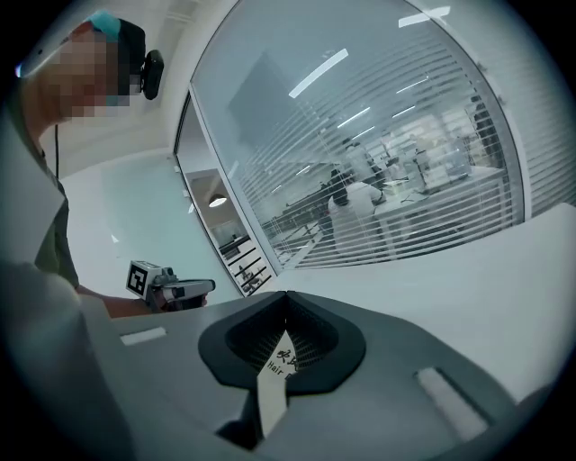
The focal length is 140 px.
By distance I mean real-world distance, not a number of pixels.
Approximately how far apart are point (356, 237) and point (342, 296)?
0.166m

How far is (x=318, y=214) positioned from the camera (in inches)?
16.21

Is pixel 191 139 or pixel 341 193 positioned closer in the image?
pixel 341 193

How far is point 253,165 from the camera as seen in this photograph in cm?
48.2

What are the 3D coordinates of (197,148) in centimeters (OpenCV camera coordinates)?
(-84.7, -74.1, 103.6)

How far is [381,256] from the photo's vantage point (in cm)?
31.9

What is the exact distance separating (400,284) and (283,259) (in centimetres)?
43.5

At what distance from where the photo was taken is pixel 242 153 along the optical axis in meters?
0.488

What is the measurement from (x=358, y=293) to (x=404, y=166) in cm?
30.0

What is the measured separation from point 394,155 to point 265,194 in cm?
41.9

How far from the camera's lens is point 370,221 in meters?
0.322

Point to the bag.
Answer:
(277, 370)

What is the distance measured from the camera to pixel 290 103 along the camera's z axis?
0.315m

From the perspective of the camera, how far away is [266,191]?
1.630 ft

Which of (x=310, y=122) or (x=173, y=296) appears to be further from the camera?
(x=310, y=122)

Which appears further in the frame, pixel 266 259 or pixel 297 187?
pixel 266 259

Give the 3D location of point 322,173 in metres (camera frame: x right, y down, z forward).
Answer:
(0.096, -0.148, 0.356)

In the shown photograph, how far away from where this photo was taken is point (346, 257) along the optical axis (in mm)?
390
